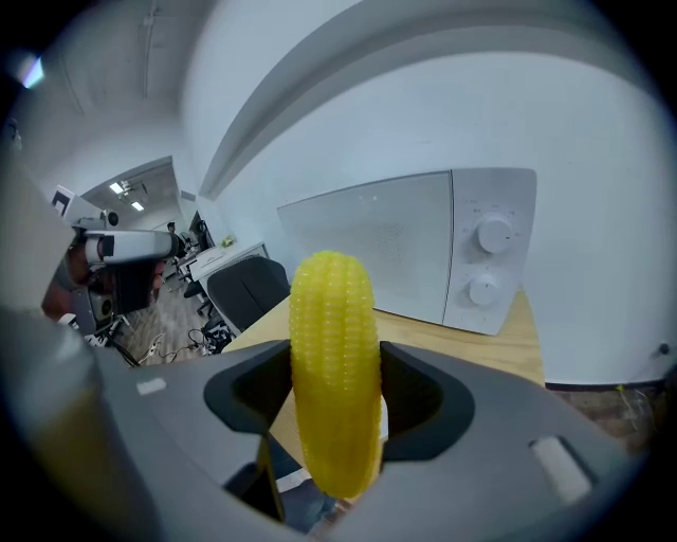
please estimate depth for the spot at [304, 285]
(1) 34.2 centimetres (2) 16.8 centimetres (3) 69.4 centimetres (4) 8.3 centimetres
(4) 8.3 centimetres
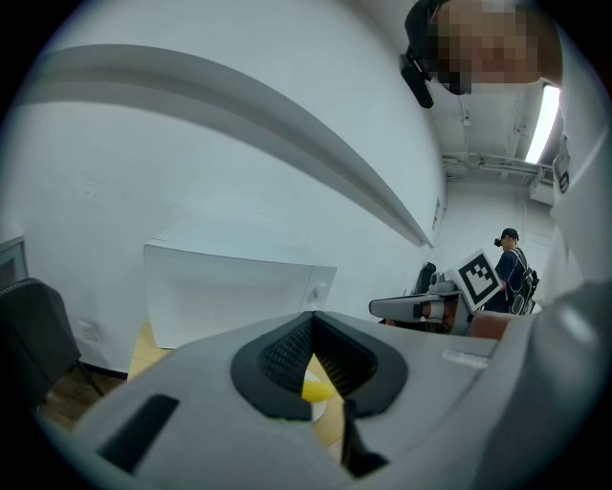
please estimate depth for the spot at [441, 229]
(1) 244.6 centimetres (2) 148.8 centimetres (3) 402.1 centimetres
(1) 244.6 centimetres
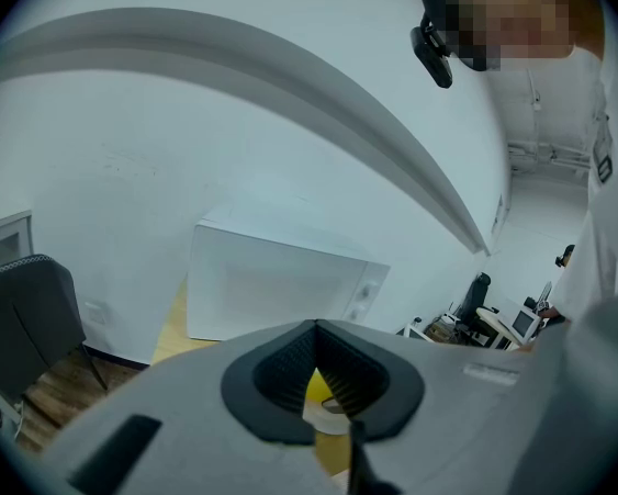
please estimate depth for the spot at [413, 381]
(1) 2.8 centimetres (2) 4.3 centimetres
(2) 4.3 centimetres
